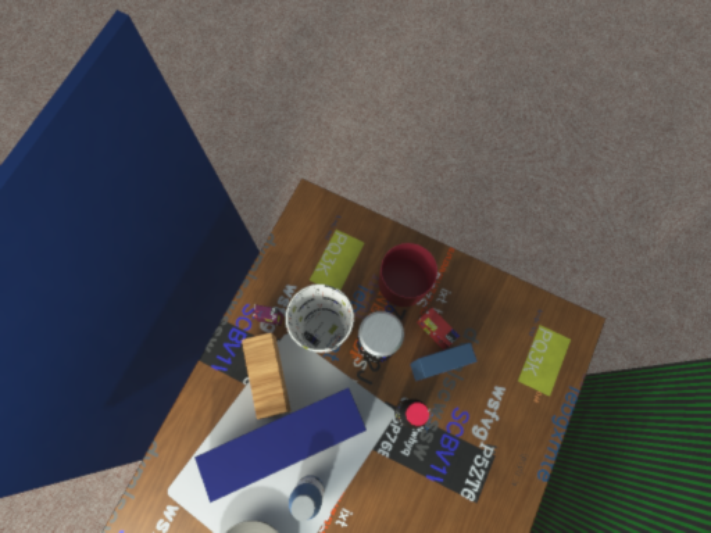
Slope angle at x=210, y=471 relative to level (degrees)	0°
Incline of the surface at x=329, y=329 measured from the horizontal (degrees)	0°
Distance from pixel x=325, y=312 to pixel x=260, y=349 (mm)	129 mm
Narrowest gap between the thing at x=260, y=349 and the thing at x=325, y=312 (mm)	40 mm
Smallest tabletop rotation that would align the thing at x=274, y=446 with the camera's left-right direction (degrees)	24°
